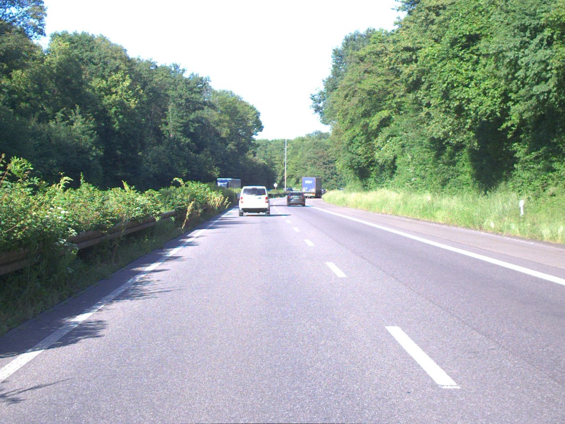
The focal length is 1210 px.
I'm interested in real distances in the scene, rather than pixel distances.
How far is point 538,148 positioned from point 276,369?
4194 cm

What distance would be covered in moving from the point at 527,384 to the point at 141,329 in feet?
16.0

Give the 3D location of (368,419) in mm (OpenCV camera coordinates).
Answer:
(569, 1362, 8002)

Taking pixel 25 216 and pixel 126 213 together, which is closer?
pixel 25 216

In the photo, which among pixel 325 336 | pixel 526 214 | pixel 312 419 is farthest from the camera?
pixel 526 214

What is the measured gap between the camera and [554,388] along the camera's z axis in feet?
30.2

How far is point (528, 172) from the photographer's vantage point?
2120 inches

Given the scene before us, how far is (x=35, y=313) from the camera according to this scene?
46.4 feet

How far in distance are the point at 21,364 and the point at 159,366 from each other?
1.18 m

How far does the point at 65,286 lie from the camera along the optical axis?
16.8 metres

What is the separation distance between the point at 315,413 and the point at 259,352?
302cm

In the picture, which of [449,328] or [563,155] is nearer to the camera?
[449,328]

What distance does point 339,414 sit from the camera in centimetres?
813

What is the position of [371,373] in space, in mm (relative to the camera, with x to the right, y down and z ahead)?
(737, 1328, 10037)

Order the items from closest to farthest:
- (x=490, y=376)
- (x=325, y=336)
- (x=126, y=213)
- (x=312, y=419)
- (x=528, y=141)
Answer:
(x=312, y=419)
(x=490, y=376)
(x=325, y=336)
(x=126, y=213)
(x=528, y=141)

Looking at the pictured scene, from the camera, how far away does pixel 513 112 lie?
5138cm

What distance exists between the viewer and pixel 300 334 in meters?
12.5

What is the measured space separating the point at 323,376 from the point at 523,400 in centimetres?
182

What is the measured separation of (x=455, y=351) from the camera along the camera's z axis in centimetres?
1123

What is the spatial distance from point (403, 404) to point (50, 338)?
4.72 meters

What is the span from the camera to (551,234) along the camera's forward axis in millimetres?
35207

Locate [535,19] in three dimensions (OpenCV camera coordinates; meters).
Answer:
(8.76, -6.61, 41.93)

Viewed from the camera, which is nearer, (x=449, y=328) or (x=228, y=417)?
(x=228, y=417)
